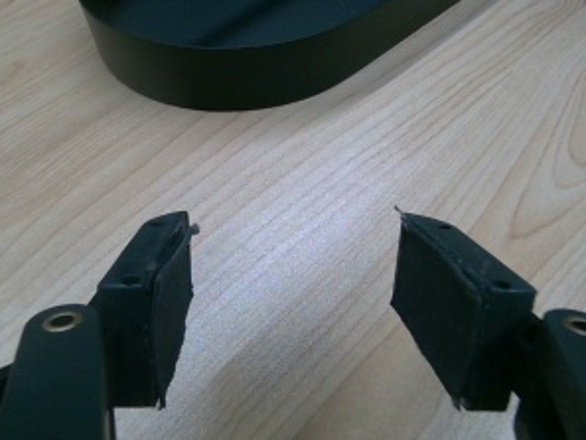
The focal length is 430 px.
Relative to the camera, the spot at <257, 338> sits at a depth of 5 inches.
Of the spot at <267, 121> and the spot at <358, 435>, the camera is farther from the spot at <267, 121>.
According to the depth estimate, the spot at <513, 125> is 7 inches from the camera.
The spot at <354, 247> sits 6 inches from the camera.
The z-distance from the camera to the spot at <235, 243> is 6 inches.
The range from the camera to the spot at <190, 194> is 6 inches.
